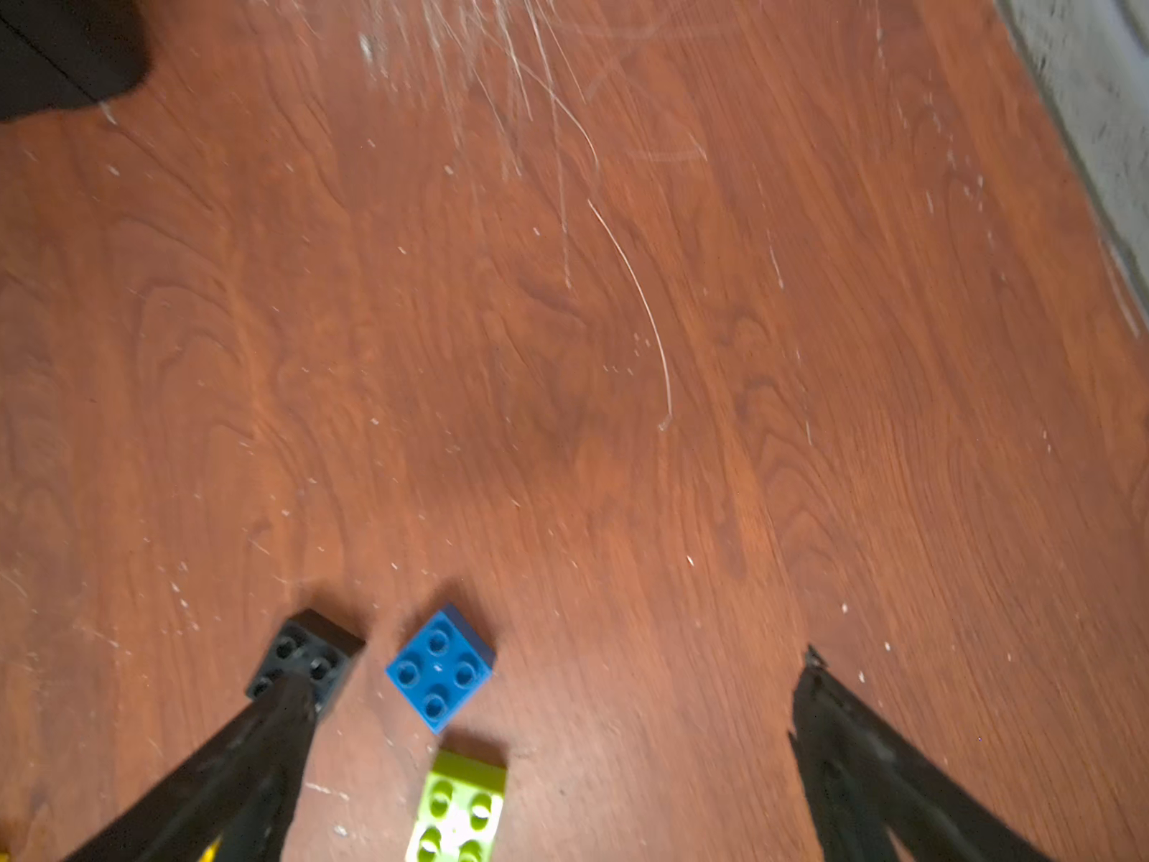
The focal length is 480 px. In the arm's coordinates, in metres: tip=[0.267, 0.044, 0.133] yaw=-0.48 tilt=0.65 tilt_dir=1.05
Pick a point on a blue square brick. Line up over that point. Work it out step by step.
Blue square brick: pixel (442, 667)
Spot straight below the gripper: (558, 603)
Gap right in the image ≈ -0.048 m
Gap up in the image ≈ -0.021 m
Image right, in the arm's axes = (cos(yaw), sin(yaw)) = (cos(-0.48), sin(-0.48)) = (0.887, -0.462)
Image up, in the arm's axes = (-sin(yaw), cos(yaw)) = (0.462, 0.887)
Move = gap right * image right + gap up * image up = -0.048 * (0.887, -0.462) + (-0.021) * (0.462, 0.887) = (-0.052, 0.004) m
Target = tip + move = (0.267, 0.044) + (-0.052, 0.004) = (0.215, 0.048) m
Distance to move = sqrt((-0.052)^2 + 0.004^2) = 0.052 m
Lined up before moving (within 0.02 m)? 0.052 >= 0.02, so no
